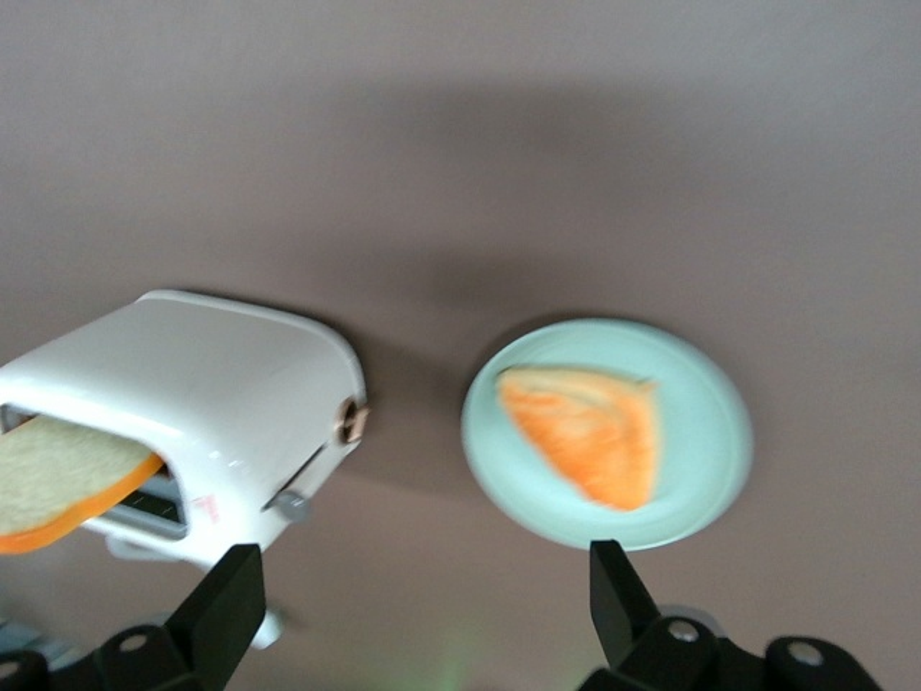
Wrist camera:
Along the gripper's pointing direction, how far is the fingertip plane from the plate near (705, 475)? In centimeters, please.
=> 24.4 centimeters
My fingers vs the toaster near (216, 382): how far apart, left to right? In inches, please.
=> left by 6.2 inches
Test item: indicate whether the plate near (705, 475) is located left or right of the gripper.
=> right
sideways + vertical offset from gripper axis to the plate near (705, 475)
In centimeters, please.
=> right by 18.4 centimeters; down by 7.3 centimeters
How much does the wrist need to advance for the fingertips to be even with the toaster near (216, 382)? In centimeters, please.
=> 21.2 centimeters
